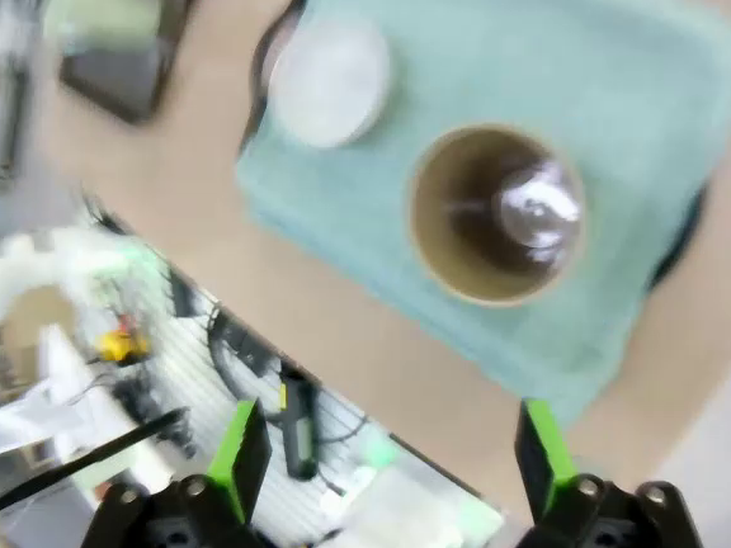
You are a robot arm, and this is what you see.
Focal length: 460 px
### what is distance of pixel (411, 308) to the camera
Report lengths in millimeters.
419 mm

### Estimate the camera's range to pixel (644, 464). Report lengths in millimeters.
330 mm

### Between pixel (644, 464) and pixel (286, 8), how far is it (millimeters)?
583 mm

### Of the two, pixel (476, 547) and pixel (433, 339), which one is farther back?
pixel (476, 547)

### how far between pixel (476, 547) and pixel (411, 308)
Report lengths in millimeters.
402 mm

### How far off is pixel (286, 8) from whoever took this picture (millimeters)?
449 mm

### Nearer to camera: pixel (229, 334), or pixel (538, 497)?
pixel (538, 497)

### How much is the distance from pixel (433, 339) to pixel (229, 334) (millimeters)?
440 mm

